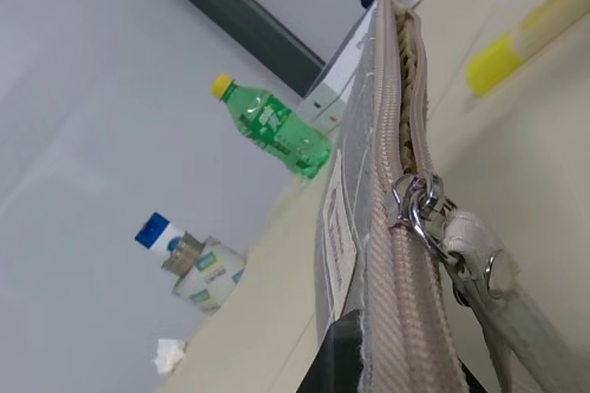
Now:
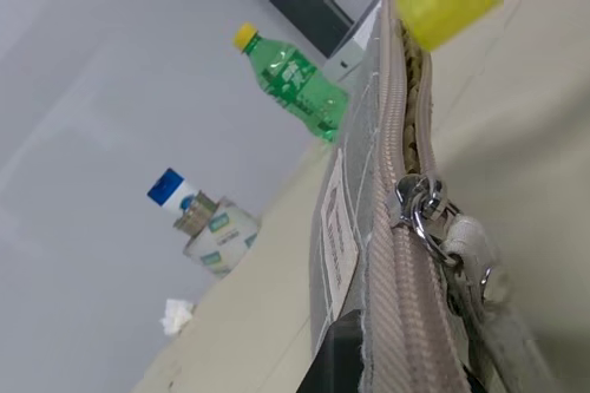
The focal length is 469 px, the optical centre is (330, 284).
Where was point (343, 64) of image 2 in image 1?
[317, 104]
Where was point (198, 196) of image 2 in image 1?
[185, 237]
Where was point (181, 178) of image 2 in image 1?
[167, 221]
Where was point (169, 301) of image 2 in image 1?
[161, 341]
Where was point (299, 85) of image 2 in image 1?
[275, 127]
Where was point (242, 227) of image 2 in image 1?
[229, 264]
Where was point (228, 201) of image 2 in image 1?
[213, 240]
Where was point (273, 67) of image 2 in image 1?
[249, 112]
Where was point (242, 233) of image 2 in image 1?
[229, 270]
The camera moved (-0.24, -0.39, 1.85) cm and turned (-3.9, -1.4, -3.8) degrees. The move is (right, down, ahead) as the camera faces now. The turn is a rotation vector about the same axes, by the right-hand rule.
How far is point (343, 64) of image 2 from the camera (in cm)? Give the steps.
Match in image 1: (317, 104)
Lens distortion: small
Corrected for the turn = (317, 104) rotated by (3.9, 1.4, 3.8) degrees = (342, 66)
Parallax in y = 66 - 64 = 2 px, too small to triangulate
Depth by eye ≈ 56.3 cm
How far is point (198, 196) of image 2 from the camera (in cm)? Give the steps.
Match in image 1: (185, 237)
Lens distortion: small
Corrected for the turn = (185, 237) rotated by (3.9, 1.4, 3.8) degrees = (201, 196)
Parallax in x = 201 - 198 = 3 px, too small to triangulate
Depth by eye ≈ 55.6 cm
